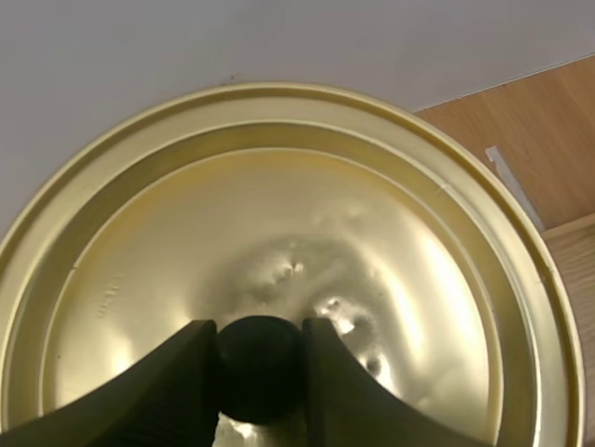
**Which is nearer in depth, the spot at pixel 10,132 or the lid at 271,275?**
the lid at 271,275

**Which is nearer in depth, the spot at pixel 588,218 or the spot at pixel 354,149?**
the spot at pixel 354,149

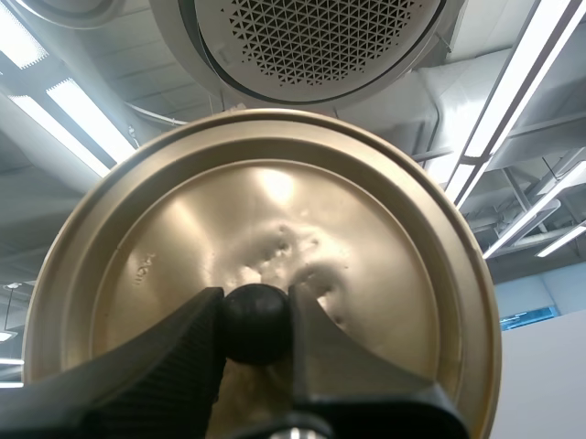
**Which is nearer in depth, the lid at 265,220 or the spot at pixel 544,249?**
the lid at 265,220

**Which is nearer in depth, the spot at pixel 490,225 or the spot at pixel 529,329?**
the spot at pixel 529,329

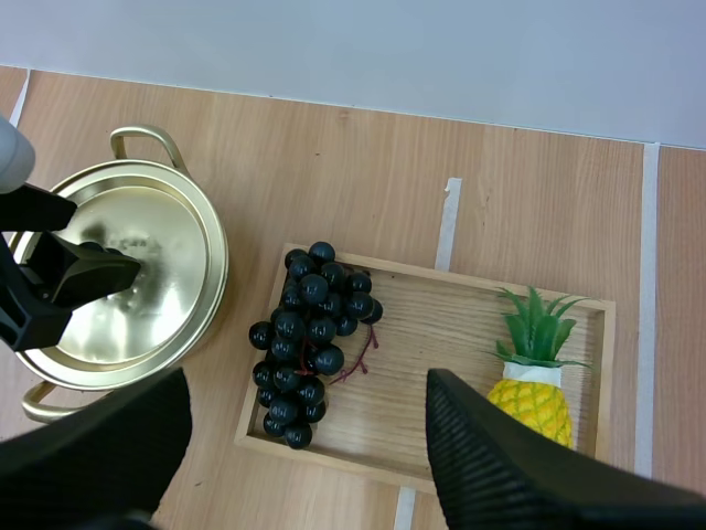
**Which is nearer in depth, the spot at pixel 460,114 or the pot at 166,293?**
the pot at 166,293

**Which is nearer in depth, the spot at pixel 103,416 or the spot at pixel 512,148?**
the spot at pixel 103,416

